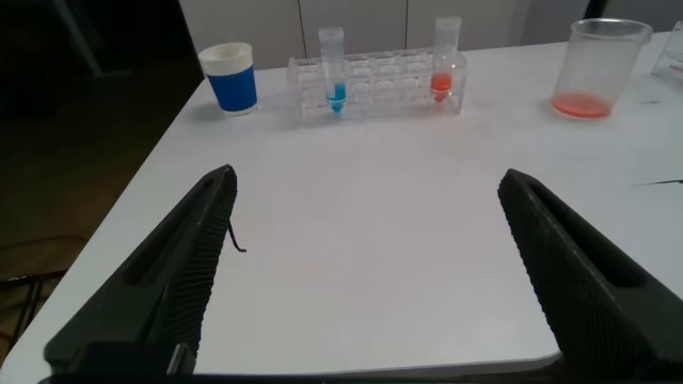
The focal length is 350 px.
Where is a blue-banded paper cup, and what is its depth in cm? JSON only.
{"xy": [226, 60], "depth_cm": 47.9}
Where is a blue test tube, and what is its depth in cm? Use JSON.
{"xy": [331, 33], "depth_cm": 43.7}
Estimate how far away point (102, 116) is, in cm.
245.3
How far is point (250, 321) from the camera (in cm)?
27.3
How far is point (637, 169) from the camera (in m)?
0.369
